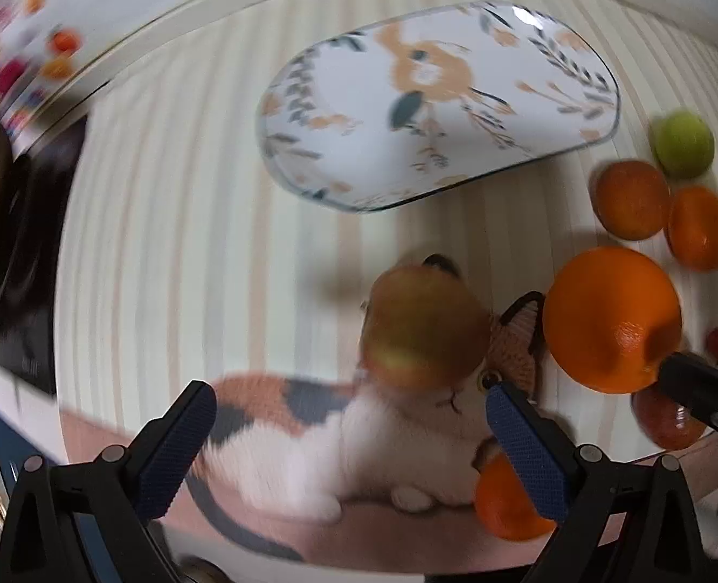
How far into the scene is the spot at pixel (316, 431), counting from the camera? No need to be exact.
The spot at pixel (316, 431) sits about 204 mm away.
How far into the scene is the spot at pixel (69, 208), counting from the camera? No need to be exact.
The spot at pixel (69, 208) sits about 294 mm away.
How far into the scene is the spot at pixel (318, 459), counting from the camera? No need to be exact.
The spot at pixel (318, 459) sits about 201 mm away.
How far into the scene is the spot at pixel (172, 534), counting from the camera? No need to be exact.
The spot at pixel (172, 534) sits about 215 mm away.
How far into the scene is the spot at pixel (199, 122), counting from the camera? No need to be exact.
The spot at pixel (199, 122) sits about 259 mm away.
How far into the scene is the spot at pixel (413, 521), counting from the camera? No need to be exact.
The spot at pixel (413, 521) sits about 183 mm away.
How far back from the lens is the spot at pixel (312, 125)? No need to be exact.
224 mm, roughly.
